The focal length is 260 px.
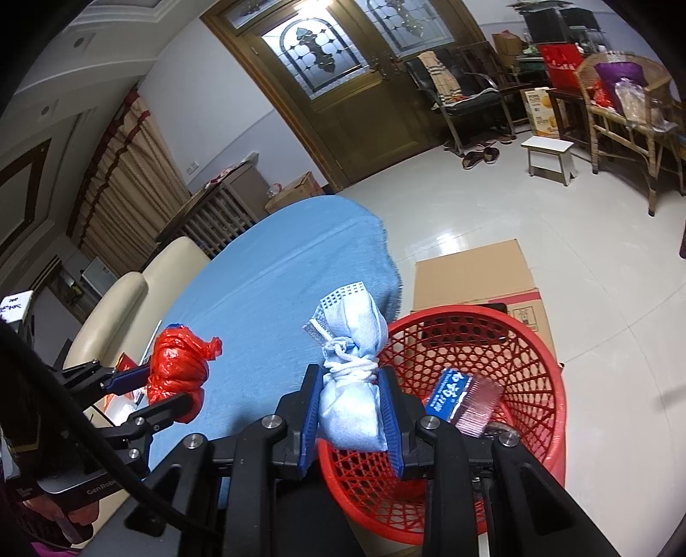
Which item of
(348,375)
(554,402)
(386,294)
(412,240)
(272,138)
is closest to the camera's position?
(348,375)

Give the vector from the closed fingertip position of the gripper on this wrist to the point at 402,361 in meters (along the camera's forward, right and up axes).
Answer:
(0.190, 0.068, -0.038)

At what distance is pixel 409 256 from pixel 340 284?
106.0cm

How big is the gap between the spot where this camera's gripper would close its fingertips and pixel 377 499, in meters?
0.18

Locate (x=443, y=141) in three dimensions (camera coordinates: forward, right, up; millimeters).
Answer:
(2197, 981, 1637)

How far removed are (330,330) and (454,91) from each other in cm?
257.8

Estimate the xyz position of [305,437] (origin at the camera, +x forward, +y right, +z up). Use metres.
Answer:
(0.076, -0.013, -0.043)

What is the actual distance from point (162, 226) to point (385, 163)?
9.396 ft

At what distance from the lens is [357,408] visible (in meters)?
0.10

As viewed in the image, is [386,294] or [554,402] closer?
[554,402]

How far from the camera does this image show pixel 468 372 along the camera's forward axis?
311mm

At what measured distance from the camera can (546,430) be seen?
0.17 metres

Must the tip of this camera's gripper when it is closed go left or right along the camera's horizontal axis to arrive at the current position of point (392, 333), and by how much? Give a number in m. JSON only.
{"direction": "right", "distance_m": 0.050}

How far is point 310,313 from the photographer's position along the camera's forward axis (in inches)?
12.68

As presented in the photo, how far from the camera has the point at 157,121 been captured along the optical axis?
186.3 centimetres

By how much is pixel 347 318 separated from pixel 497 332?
19.3cm

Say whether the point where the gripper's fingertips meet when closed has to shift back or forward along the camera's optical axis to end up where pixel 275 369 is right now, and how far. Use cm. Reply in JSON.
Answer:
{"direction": "forward", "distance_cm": 15.9}

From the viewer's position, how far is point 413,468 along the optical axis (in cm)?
6.4

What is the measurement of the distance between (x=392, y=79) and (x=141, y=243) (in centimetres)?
375.9

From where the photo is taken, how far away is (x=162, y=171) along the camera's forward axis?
2.24 m

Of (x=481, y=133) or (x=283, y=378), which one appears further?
(x=481, y=133)

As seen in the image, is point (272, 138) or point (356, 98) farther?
point (272, 138)

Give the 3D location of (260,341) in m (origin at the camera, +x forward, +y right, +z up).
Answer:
(0.343, -0.118, -0.054)

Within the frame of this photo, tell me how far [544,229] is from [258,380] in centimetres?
125.5

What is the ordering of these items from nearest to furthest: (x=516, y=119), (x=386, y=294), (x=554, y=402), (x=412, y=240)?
1. (x=554, y=402)
2. (x=386, y=294)
3. (x=412, y=240)
4. (x=516, y=119)

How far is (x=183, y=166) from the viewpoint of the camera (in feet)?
7.56

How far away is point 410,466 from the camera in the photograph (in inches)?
2.52
